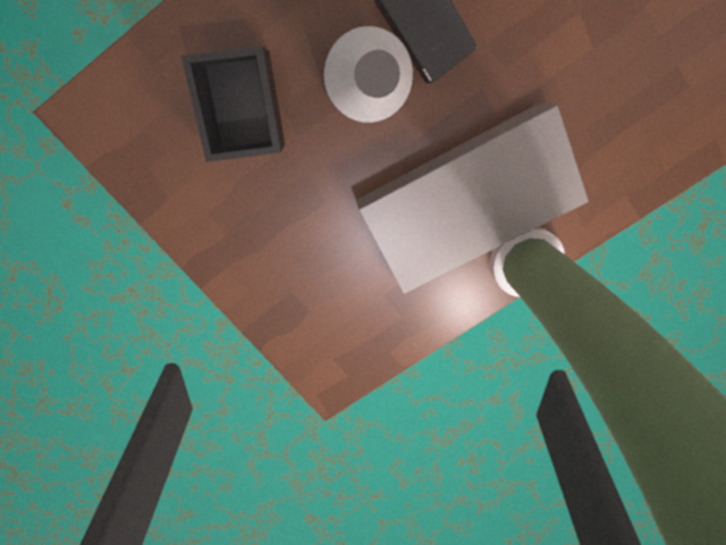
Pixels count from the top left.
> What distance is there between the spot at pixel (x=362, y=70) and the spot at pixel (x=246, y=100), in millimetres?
227 millimetres
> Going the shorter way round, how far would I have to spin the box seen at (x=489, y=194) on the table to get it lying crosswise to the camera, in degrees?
27 deg
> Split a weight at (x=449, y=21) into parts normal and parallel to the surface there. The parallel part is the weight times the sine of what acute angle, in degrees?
0 deg
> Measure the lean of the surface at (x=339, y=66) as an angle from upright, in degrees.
28 deg
